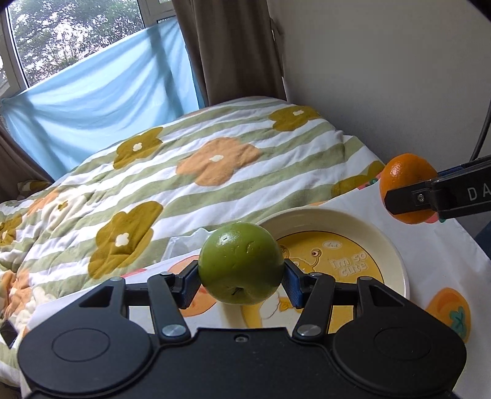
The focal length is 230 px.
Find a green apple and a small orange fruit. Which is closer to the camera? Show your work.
Green apple: at (241, 268), depth ~ 11.4 cm
Small orange fruit: at (406, 169), depth ~ 13.4 cm
Compare the depths: 11.4 < 13.4
Closer to the camera: green apple
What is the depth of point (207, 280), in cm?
12.1
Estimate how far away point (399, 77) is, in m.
0.536
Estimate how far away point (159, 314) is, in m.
0.070
